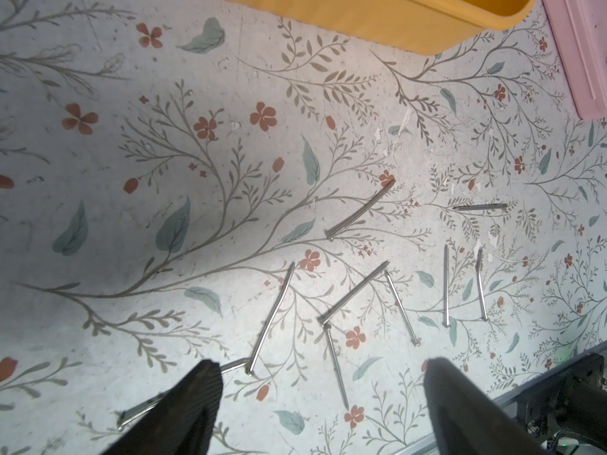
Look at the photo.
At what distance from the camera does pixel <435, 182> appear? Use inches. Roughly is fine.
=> 9 inches
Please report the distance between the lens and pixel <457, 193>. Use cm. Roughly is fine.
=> 23 centimetres
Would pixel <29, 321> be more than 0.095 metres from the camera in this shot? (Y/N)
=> Y
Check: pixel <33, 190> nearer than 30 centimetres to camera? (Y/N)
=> Y
